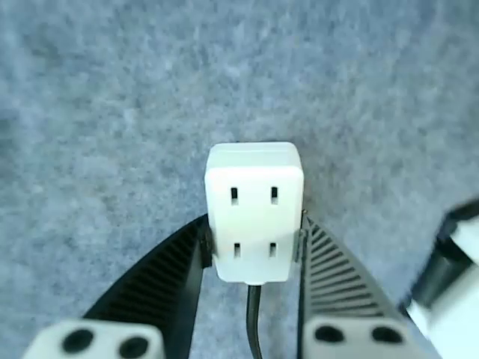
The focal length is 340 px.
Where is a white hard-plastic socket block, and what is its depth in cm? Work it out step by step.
Location: (254, 171)
Endpoints: (208, 213), (301, 213)
Apparent span = 301 − 208 = 93 px
Physical span ≈ 3.1 cm
Depth = focal length × physical span ÷ apparent span = 340 × 3.1 ÷ 93 = 11.3 cm
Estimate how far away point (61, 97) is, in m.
0.09
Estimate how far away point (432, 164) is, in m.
0.14
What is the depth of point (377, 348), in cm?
7.0
